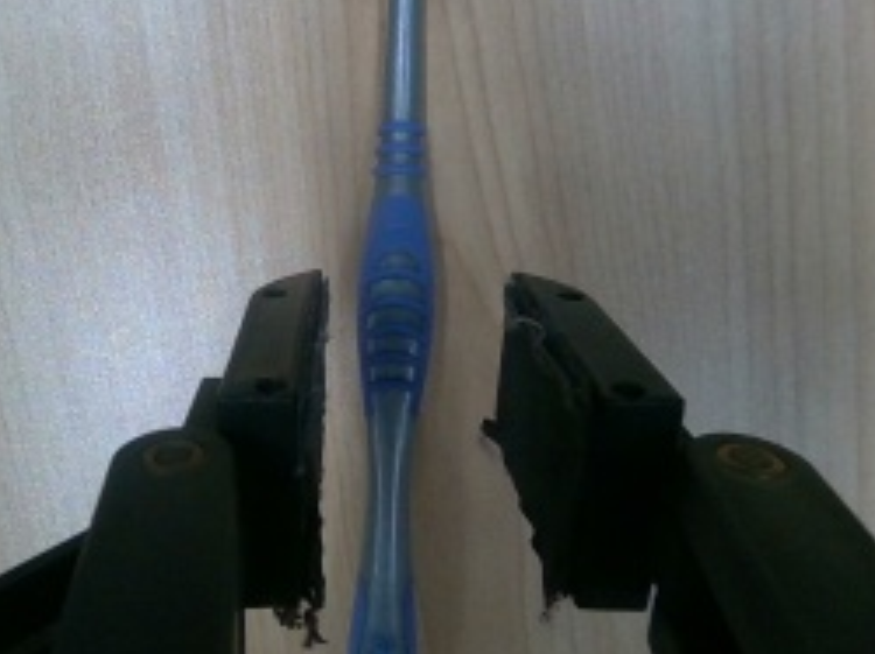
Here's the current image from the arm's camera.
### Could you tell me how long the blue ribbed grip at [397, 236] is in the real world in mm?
45 mm.

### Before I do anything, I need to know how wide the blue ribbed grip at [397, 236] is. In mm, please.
11 mm.

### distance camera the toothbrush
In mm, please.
143 mm.

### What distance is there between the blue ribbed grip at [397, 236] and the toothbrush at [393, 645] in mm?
78 mm.

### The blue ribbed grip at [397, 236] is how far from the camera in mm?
125 mm.

